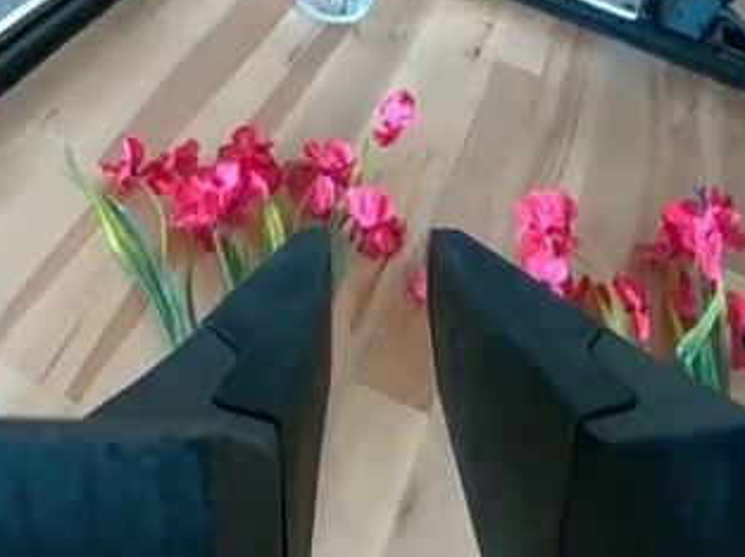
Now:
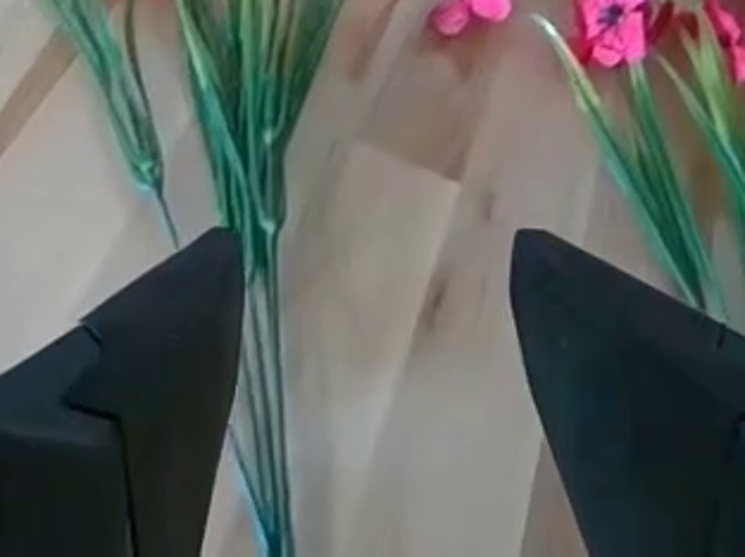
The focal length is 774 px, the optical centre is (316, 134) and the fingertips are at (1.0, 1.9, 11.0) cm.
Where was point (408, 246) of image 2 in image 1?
[387, 465]
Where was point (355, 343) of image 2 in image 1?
[346, 541]
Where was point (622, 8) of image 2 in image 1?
[548, 283]
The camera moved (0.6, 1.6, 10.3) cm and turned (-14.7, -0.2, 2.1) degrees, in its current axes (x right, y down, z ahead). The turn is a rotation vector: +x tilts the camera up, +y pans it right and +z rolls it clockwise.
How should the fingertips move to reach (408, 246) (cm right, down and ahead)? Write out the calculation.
Same point in image 1: (387, 465)
Lens distortion: small, but there's too little parallax to triangulate reliably
Estimated depth ≈ 24.1 cm
Right of the camera = (x - centre x) × depth / focal length = (408 - 316) × 24.1 / 774 = 2.9 cm
Down from the camera = (y - centre y) × depth / focal length = (246 - 134) × 24.1 / 774 = 3.5 cm
From the fingertips = (right, down, depth) - fingertips = (2.9, 3.5, 24.1) - (1.0, 1.9, 11.0) = (1.9, 1.6, 13.1) cm
Between the fingers? no
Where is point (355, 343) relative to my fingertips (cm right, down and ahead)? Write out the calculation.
Same point in image 1: (346, 541)
Lens distortion: small, but there's too little parallax to triangulate reliably
Estimated depth ≈ 22.1 cm
Right of the camera = (x - centre x) × depth / focal length = (355 - 316) × 22.1 / 774 = 1.1 cm
Down from the camera = (y - centre y) × depth / focal length = (343 - 134) × 22.1 / 774 = 6.0 cm
From the fingertips = (right, down, depth) - fingertips = (1.1, 6.0, 22.1) - (1.0, 1.9, 11.0) = (0.1, 4.1, 11.1) cm
Between the fingers? no
